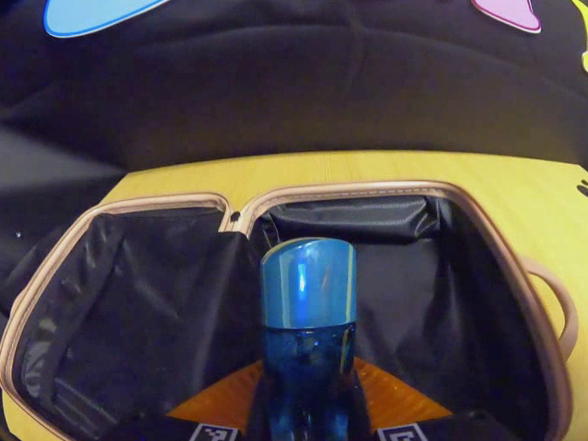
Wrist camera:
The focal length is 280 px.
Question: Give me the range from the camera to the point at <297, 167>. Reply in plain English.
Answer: From the viewpoint of this photo, the point at <297, 167> is 45.1 cm away.

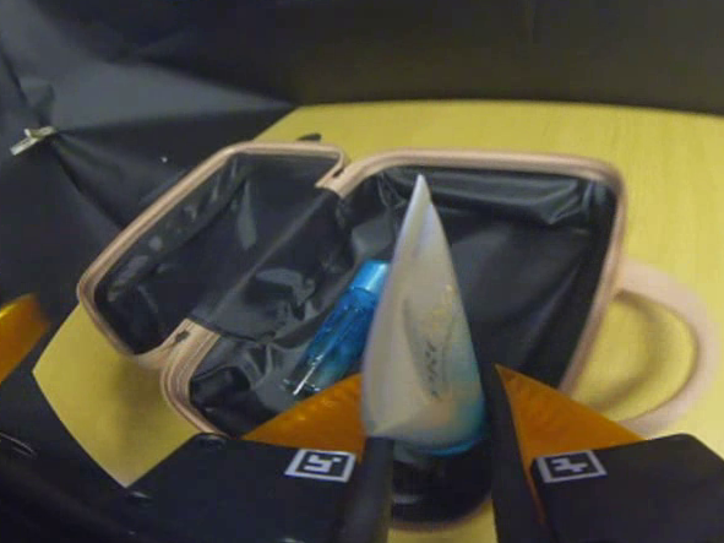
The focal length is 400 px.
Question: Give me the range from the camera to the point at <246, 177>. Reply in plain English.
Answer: From the viewpoint of this photo, the point at <246, 177> is 39.4 cm away.

